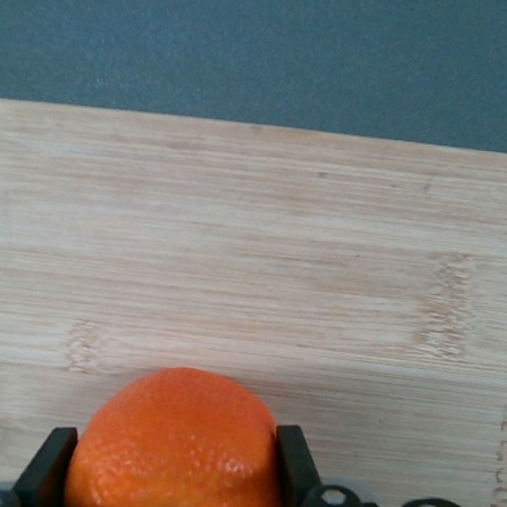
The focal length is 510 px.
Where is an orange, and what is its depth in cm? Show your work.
Location: (174, 463)
Edge pixels: (68, 479), (278, 479)
Size in the image = 278 − 68 = 210 px
Physical size ≈ 5.5 cm
Distance = focal length × physical size / size in the image = 510 × 5.5 / 210 = 13.4 cm
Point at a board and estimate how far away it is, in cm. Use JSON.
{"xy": [182, 220], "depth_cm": 17.7}
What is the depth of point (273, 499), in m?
0.13
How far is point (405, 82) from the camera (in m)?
0.18
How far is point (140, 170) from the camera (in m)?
0.18
